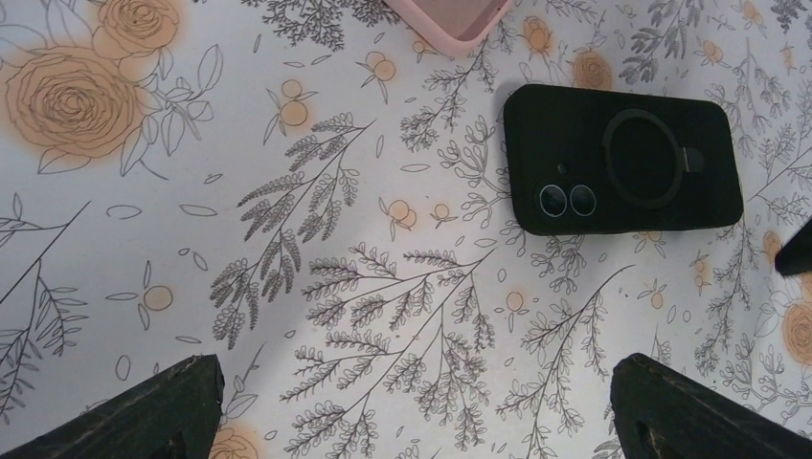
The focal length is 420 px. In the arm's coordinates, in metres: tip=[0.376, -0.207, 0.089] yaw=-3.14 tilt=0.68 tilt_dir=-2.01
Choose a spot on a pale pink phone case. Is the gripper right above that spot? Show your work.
Pale pink phone case: at (455, 23)
Where the gripper would land: (353, 343)
Offset right in the picture ≈ 0.047 m
Offset up in the picture ≈ 0.151 m
Picture right, in the arm's axes = (cos(yaw), sin(yaw)) = (cos(-3.14), sin(-3.14)) = (-1.000, -0.002)
Picture up, in the arm's axes = (-sin(yaw), cos(yaw)) = (0.002, -1.000)
Move = offset right × picture right + offset up × picture up = 0.047 × (-1.000, -0.002) + 0.151 × (0.002, -1.000) = (-0.047, -0.151) m
New position = tip + move = (0.376, -0.207) + (-0.047, -0.151) = (0.329, -0.358) m
Distance to move = √((-0.047)² + (-0.151)²) = 0.158 m
Lined up (within 0.02 m)? 0.158 ≥ 0.02, so no
